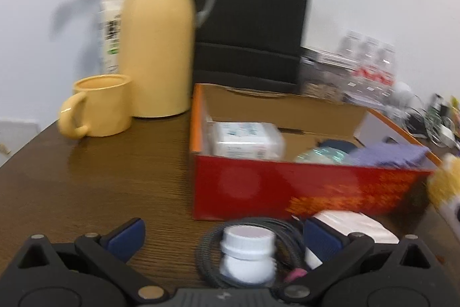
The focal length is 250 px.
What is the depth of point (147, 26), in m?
0.34
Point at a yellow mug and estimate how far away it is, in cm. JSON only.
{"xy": [99, 109], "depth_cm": 31.6}
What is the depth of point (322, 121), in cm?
41.9
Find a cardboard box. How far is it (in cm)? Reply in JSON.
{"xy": [229, 188], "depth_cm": 20.0}
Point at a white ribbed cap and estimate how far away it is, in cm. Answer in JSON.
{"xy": [243, 242], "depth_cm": 17.2}
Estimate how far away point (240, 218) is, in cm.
21.2
